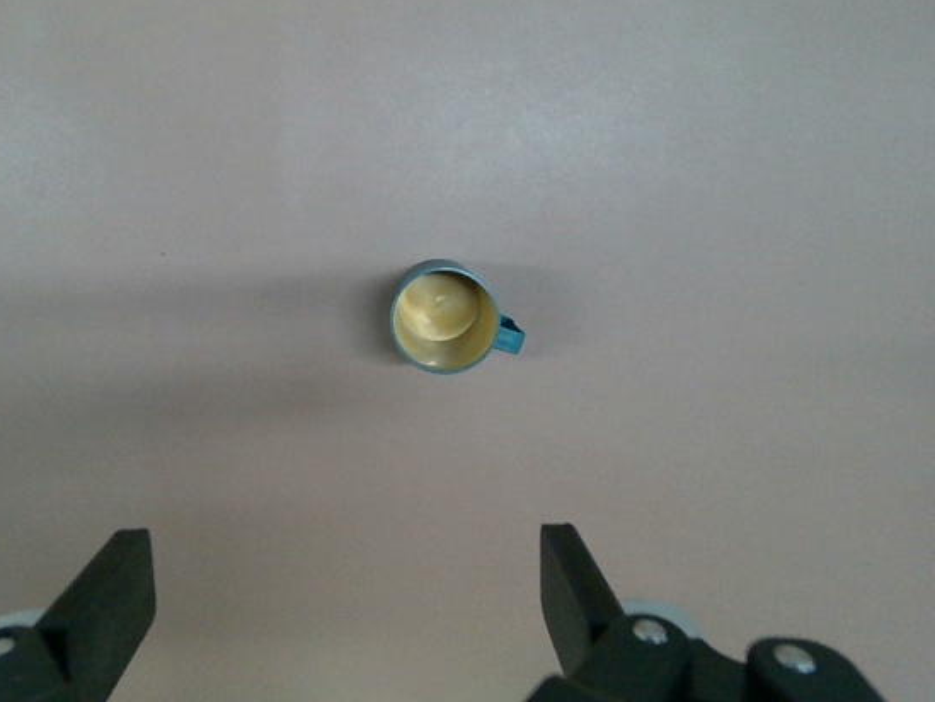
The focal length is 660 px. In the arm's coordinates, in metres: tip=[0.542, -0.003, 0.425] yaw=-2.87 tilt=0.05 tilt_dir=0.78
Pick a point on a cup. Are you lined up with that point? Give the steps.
Cup: at (448, 326)
Where the gripper would land: (398, 298)
Offset right in the picture ≈ 0.044 m
Offset up in the picture ≈ -0.028 m
Picture right, in the arm's axes = (cos(yaw), sin(yaw)) = (cos(-2.87), sin(-2.87)) = (-0.963, -0.268)
Picture up, in the arm's axes = (-sin(yaw), cos(yaw)) = (0.268, -0.963)
Move = offset right × picture right + offset up × picture up = 0.044 × (-0.963, -0.268) + (-0.028) × (0.268, -0.963) = (-0.050, 0.015) m
Target = tip + move = (0.542, -0.003) + (-0.050, 0.015) = (0.492, 0.012) m
Length of the move = √((-0.050)² + 0.015²) = 0.052 m
Lined up (within 0.02 m)? 0.052 ≥ 0.02, so no
